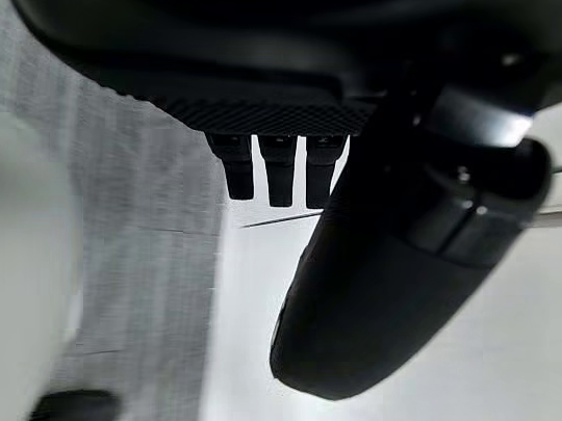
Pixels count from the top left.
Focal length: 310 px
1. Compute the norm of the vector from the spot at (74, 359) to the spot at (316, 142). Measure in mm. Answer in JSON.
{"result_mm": 582}
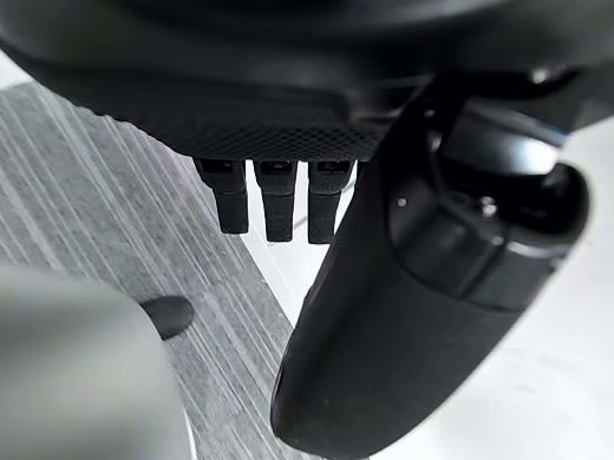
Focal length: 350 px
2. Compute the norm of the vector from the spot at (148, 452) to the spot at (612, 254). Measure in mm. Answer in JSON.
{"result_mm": 213}
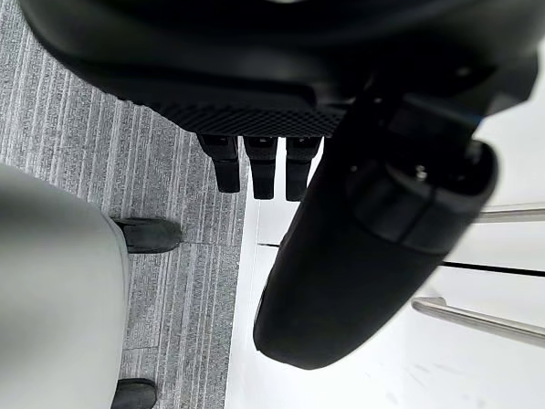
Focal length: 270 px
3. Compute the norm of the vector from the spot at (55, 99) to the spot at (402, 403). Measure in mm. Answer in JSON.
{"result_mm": 677}
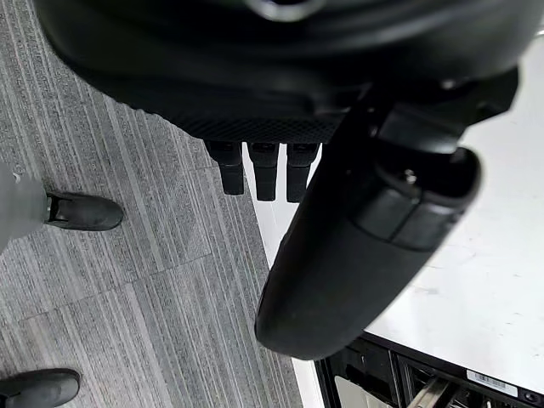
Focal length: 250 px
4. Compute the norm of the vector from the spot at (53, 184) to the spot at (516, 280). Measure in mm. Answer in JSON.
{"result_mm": 726}
